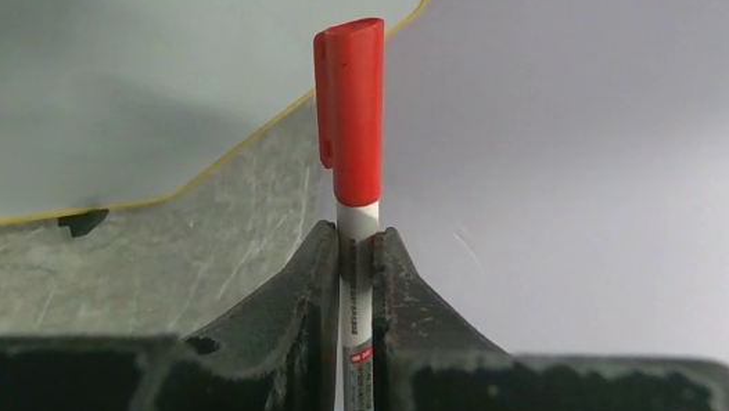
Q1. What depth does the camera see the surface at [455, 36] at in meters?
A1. The camera is 0.85 meters from the surface at [455, 36].

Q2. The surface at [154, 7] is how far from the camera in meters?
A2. Approximately 0.25 meters.

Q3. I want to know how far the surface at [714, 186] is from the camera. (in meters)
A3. Close to 0.71 meters.

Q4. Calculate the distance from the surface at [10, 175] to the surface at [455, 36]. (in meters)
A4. Roughly 0.65 meters.

